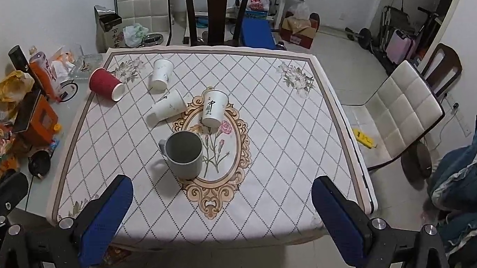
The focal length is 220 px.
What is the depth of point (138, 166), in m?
0.52
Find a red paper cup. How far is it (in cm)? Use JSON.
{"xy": [103, 83], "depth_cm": 60.0}
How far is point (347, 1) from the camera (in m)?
2.23
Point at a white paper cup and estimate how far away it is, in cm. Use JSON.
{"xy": [216, 100], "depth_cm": 58.8}
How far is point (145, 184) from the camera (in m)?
0.49
